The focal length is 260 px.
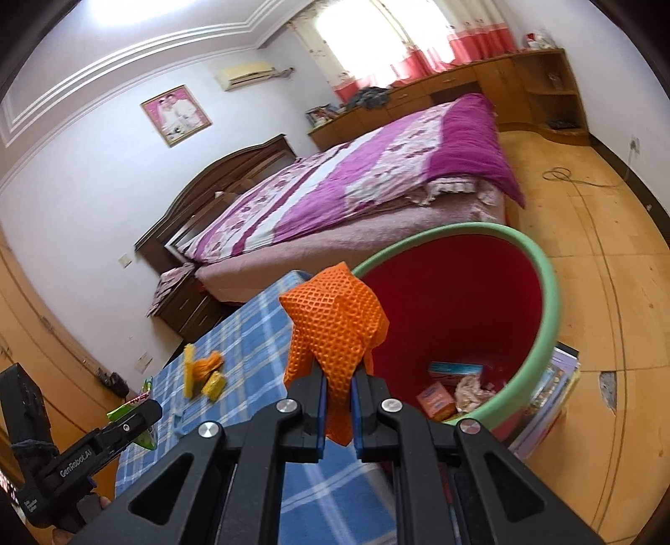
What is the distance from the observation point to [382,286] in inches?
12.98

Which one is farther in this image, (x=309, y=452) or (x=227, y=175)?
(x=227, y=175)

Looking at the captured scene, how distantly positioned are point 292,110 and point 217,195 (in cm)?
183.4

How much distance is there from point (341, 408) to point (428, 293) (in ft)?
0.898

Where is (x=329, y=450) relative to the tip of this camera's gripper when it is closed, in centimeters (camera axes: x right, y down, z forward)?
(-0.7, 10.2, 6.5)

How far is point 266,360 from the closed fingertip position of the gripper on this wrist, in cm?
23.9

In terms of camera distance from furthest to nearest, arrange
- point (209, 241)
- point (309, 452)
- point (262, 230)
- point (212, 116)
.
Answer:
point (212, 116), point (209, 241), point (262, 230), point (309, 452)

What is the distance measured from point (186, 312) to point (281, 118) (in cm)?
262.0

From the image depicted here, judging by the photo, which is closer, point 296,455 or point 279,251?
point 296,455

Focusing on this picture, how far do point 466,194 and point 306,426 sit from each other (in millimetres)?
596

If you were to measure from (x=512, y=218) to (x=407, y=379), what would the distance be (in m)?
1.125

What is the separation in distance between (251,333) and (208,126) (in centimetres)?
266.2

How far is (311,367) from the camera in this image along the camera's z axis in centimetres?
9.9

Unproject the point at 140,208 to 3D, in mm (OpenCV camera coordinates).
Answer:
(-1640, -697, 1618)

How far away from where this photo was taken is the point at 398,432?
0.219 ft

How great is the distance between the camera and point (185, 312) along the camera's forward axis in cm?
162.7

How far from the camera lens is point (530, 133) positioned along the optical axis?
5.100 ft

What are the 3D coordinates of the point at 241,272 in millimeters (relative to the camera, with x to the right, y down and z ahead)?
(-475, -95, 1230)

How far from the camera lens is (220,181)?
7.015 feet

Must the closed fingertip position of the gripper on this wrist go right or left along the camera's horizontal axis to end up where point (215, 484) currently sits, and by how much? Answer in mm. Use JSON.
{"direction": "left", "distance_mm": 33}

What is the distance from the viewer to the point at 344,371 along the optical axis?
0.095 metres

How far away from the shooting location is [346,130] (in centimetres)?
277.1

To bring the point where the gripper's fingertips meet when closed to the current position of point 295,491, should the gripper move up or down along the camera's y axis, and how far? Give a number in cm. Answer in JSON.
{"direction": "down", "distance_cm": 13.9}

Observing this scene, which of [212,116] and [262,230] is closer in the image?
[262,230]

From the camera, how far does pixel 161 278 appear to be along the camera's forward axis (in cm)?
165.5

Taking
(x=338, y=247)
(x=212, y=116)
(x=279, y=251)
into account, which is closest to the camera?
(x=338, y=247)

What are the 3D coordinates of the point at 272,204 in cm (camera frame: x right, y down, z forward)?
(-44.3, -60.5, 168.0)
